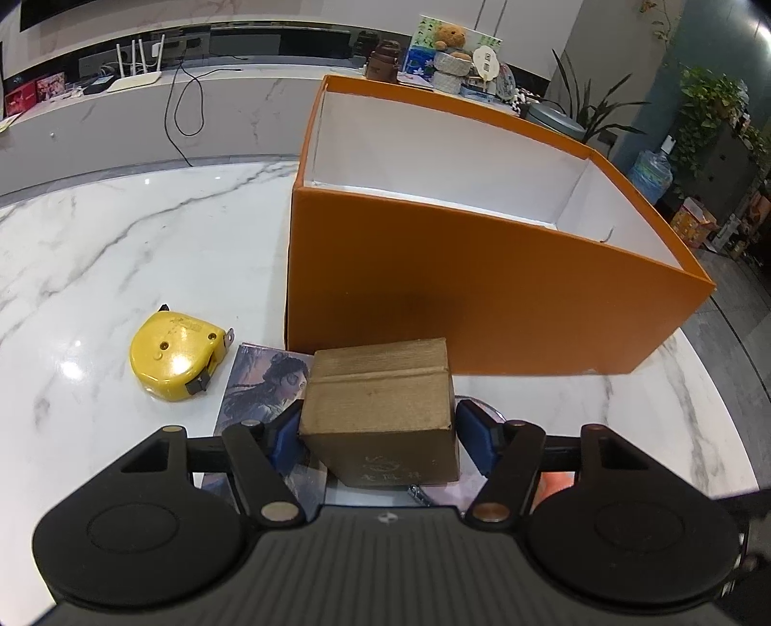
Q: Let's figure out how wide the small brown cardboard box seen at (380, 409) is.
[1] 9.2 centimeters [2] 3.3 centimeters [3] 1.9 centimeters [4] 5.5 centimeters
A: 4
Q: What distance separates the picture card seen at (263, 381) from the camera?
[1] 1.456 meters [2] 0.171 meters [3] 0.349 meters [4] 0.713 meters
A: 2
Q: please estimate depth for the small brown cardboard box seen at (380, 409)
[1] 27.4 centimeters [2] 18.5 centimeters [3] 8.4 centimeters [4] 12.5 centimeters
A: 4
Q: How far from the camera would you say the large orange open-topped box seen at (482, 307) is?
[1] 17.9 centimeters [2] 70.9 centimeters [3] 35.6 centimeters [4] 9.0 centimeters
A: 1
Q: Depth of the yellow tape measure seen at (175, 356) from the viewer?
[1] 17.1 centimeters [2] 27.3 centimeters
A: 1
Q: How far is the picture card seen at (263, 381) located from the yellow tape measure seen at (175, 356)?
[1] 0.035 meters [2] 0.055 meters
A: 2
